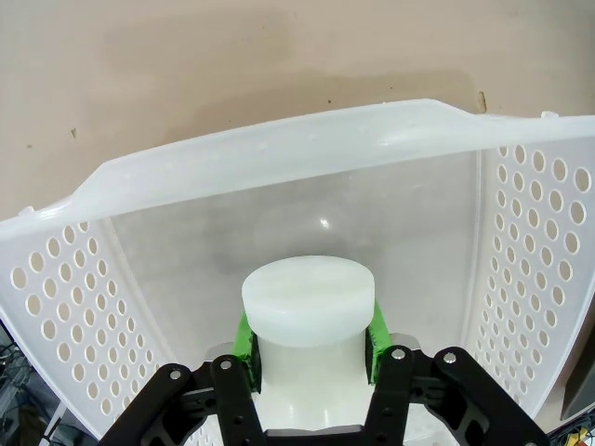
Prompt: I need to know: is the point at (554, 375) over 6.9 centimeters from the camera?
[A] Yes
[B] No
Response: A

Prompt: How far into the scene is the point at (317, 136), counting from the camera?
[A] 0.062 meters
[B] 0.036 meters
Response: A

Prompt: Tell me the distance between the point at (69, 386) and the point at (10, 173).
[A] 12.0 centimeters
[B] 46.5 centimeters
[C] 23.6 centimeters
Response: A

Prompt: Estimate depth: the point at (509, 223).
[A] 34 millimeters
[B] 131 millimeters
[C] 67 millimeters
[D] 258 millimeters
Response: B

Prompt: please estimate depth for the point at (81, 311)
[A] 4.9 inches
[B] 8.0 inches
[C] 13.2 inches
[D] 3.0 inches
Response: A

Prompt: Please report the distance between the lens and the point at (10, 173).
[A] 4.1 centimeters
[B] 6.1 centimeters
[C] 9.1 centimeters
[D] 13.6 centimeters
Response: D

